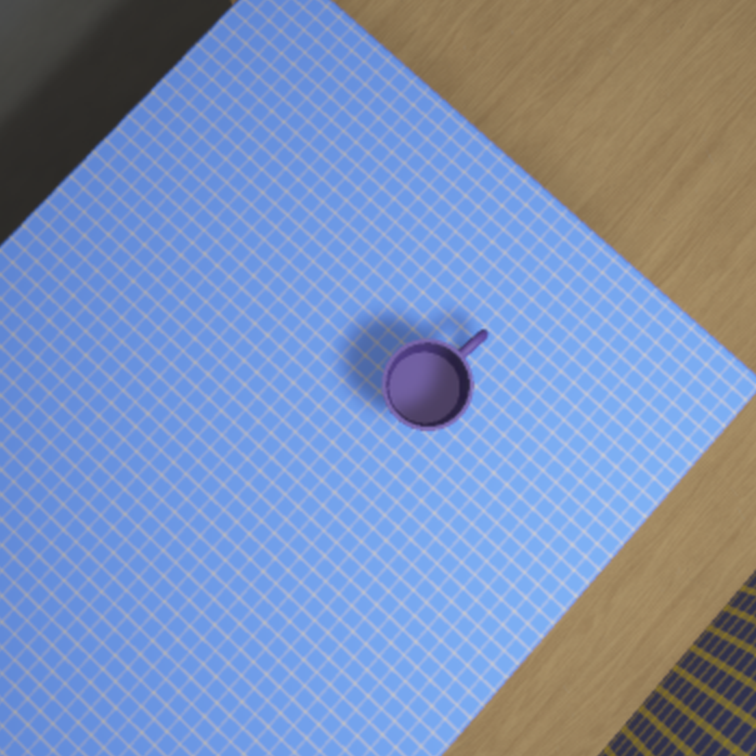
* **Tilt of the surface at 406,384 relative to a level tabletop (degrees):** 0 deg
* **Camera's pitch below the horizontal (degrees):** 87 deg
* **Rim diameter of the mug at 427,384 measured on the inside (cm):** 7.3cm
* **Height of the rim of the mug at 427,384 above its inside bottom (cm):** 5.8cm
